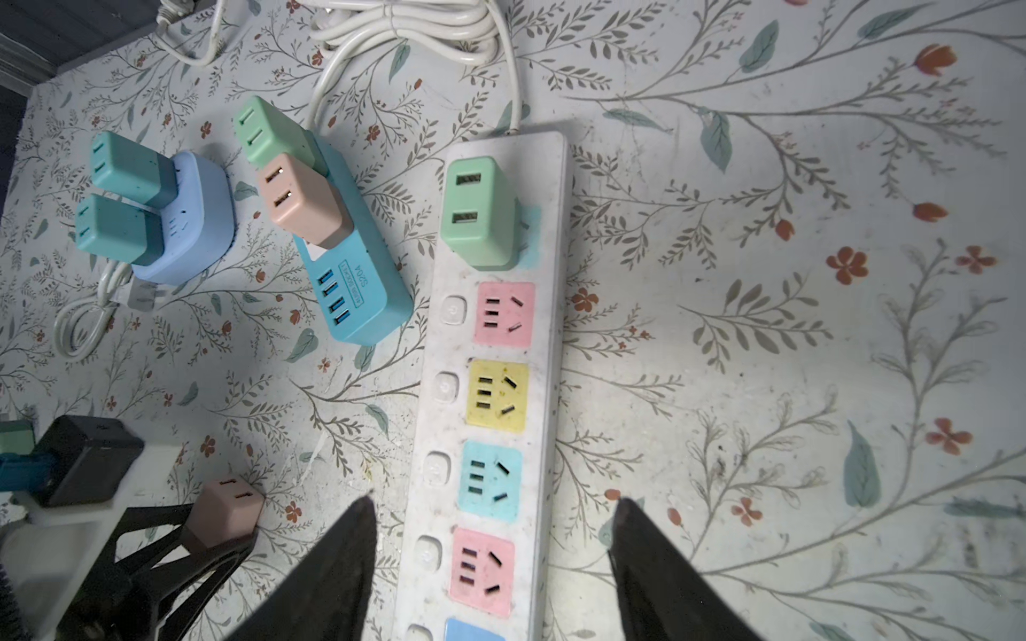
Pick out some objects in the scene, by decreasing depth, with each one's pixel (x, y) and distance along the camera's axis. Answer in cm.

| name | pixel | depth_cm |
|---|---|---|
| blue power strip | [198, 225] | 30.2 |
| teal plug adapter | [129, 169] | 28.4 |
| teal plug adapter | [110, 228] | 27.9 |
| blue power strip | [361, 295] | 23.5 |
| green plug adapter | [264, 132] | 22.1 |
| white power strip | [473, 567] | 18.7 |
| green plug adapter | [480, 221] | 16.4 |

